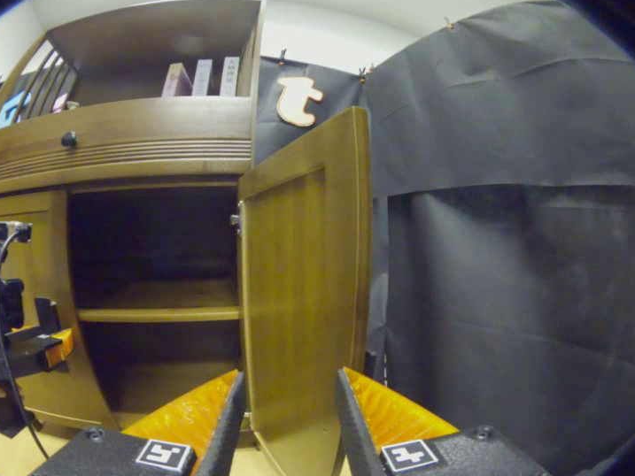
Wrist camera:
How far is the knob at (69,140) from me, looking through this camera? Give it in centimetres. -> 29.0 centimeters
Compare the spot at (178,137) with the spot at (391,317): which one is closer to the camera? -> the spot at (178,137)
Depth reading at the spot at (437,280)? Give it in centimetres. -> 88.5 centimeters
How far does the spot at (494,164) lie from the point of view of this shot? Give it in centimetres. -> 74.1 centimeters
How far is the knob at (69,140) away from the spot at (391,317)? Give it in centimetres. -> 122.5 centimeters
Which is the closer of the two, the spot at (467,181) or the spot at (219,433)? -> the spot at (219,433)
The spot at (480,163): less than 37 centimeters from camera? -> nope
